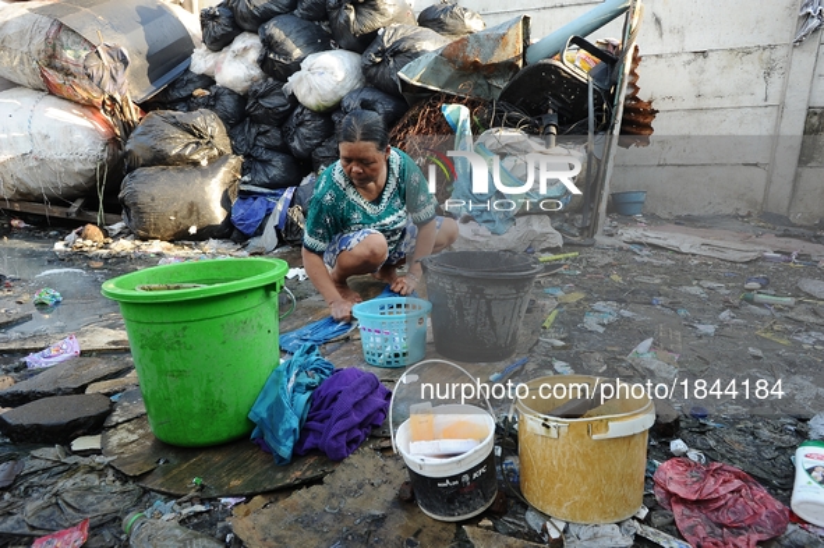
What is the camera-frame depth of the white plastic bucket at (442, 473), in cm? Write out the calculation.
Opposite edges: (446, 404), (446, 522)
Real span parallel to the image plane ~ 29.6 cm
Span in pixels = 522 - 404 = 118 px
Focal length ~ 500 px
Depth = focal length * real span / span in pixels = 500 * 29.6 / 118 = 125.4 cm
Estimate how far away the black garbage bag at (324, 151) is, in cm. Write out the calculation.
Opposite edges: (333, 134), (317, 173)
Real span parallel to the image plane ~ 40.3 cm
Span in pixels = sqrt((333 - 317)**2 + (173 - 134)**2) = 42 px
Depth = focal length * real span / span in pixels = 500 * 40.3 / 42 = 479.8 cm
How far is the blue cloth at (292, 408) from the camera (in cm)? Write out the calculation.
Opposite edges: (313, 345), (263, 449)
Real span parallel to the image plane ~ 36.4 cm
Span in pixels = sqrt((313 - 263)**2 + (449 - 345)**2) = 115 px
Depth = focal length * real span / span in pixels = 500 * 36.4 / 115 = 158.3 cm
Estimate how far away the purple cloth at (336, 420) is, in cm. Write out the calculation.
Opposite edges: (361, 369), (331, 459)
Real span parallel to the image plane ~ 30.5 cm
Span in pixels = sqrt((361 - 331)**2 + (459 - 369)**2) = 95 px
Depth = focal length * real span / span in pixels = 500 * 30.5 / 95 = 160.5 cm
